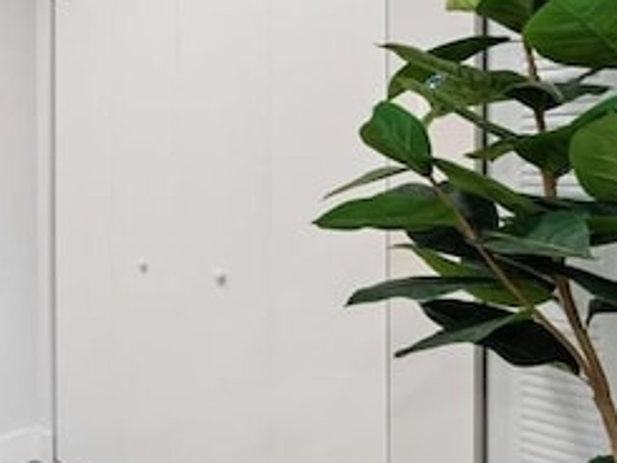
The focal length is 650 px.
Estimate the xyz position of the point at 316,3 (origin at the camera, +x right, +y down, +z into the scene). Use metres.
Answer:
(0.00, -0.67, 1.92)

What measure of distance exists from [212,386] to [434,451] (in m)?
0.77

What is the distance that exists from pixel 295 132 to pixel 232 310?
62 cm

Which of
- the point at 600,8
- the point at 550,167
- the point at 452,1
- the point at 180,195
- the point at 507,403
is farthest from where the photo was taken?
the point at 180,195

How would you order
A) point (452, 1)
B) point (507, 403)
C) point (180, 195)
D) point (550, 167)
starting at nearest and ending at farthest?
point (550, 167) → point (452, 1) → point (507, 403) → point (180, 195)

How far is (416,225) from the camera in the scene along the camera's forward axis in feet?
3.58

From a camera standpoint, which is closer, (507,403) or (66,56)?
(507,403)

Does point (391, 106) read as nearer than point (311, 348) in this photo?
Yes

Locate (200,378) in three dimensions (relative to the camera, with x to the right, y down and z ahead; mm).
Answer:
(-395, 509, 2266)

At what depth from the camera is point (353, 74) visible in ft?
6.14

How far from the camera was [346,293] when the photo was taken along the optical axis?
1.93 meters

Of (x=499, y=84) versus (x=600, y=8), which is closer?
(x=600, y=8)

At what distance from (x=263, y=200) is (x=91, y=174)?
0.89m

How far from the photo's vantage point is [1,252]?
2634mm

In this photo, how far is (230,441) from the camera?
2.21 metres

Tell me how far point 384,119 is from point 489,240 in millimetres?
226

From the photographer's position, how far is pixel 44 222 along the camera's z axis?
275cm

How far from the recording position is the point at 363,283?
6.18ft

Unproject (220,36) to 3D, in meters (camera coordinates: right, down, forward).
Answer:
(-0.30, -0.65, 2.12)

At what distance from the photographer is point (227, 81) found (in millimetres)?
2111

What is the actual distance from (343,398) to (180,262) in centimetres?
73

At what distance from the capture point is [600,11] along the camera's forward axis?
90 centimetres

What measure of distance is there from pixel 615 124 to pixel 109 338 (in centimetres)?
210
